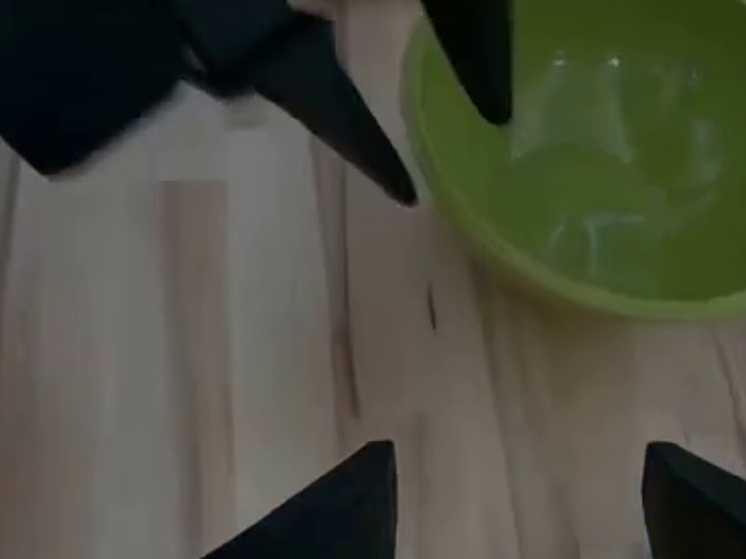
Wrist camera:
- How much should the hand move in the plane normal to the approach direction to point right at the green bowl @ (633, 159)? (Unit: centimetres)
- The alignment correction needed for the green bowl @ (633, 159) in the gripper frame is 8 centimetres to the right and 3 centimetres up.
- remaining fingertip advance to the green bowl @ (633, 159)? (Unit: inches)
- That'd be 10 inches.
